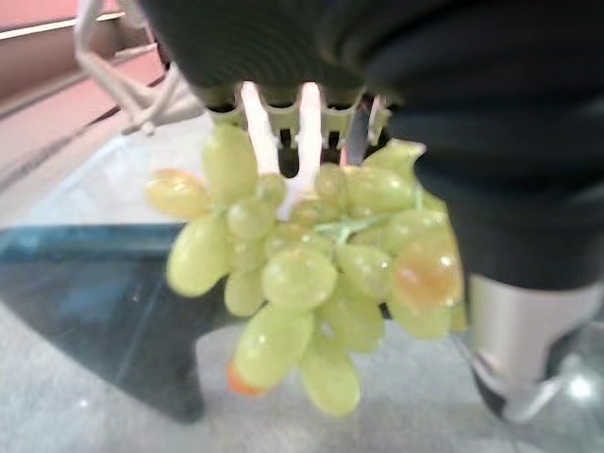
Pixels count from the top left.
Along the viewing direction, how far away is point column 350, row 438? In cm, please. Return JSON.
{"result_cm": 44.9}
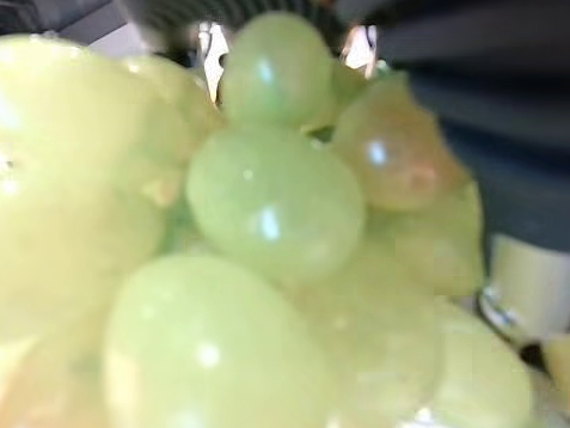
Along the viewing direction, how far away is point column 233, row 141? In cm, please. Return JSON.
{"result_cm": 8.3}
